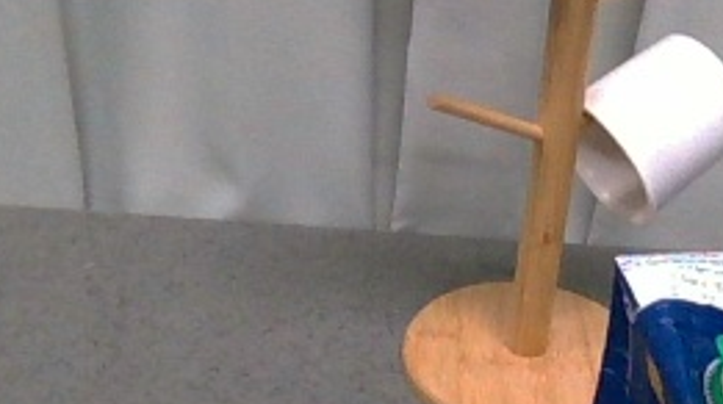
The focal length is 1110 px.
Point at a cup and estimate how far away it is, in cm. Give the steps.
Location: (666, 114)
Edge pixels: (586, 181), (722, 63)
Apparent span = sqrt((722 - 586)**2 + (181 - 63)**2) = 180 px
Physical span ~ 8.6 cm
Distance from the camera = focal length * physical span / apparent span = 1110 * 8.6 / 180 = 53.0 cm
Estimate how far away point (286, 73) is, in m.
0.66
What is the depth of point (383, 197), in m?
0.70
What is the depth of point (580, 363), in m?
0.58
